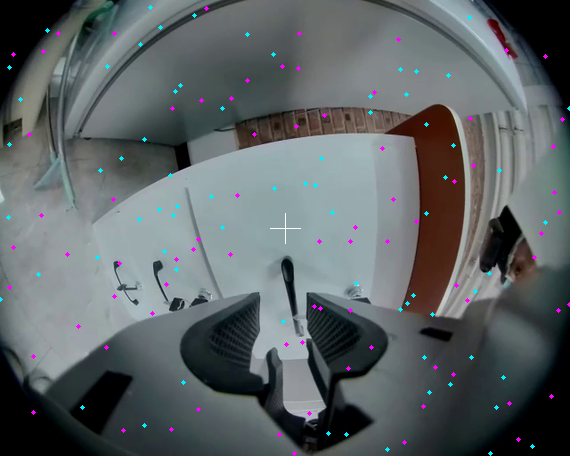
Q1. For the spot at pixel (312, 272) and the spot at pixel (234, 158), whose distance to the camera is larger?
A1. the spot at pixel (312, 272)

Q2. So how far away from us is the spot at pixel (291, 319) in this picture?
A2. 145 mm

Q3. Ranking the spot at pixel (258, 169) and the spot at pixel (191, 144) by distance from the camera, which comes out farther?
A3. the spot at pixel (191, 144)

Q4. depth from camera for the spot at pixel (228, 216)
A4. 120 mm

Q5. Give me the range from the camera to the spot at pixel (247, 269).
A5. 131 mm

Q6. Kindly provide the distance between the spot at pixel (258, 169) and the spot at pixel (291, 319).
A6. 169 mm

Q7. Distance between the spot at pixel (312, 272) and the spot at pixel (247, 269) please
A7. 66 mm

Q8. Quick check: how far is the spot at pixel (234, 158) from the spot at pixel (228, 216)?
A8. 54 mm

